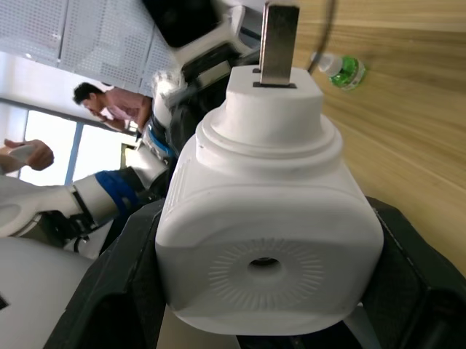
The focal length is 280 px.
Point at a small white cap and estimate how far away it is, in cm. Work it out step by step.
Position in the image: (330, 63)
Edges: (325, 73), (334, 55)
Size in pixels = √((334 − 325)² + (73 − 55)²) = 20 px
True size ≈ 2.5 cm
Depth = focal length × true size ÷ size in pixels = 280 × 2.5 ÷ 20 = 35.0 cm
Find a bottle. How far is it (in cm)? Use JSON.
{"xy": [345, 70], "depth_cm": 38.4}
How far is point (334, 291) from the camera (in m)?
0.077
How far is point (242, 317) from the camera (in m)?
0.083
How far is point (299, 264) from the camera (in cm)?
7.2
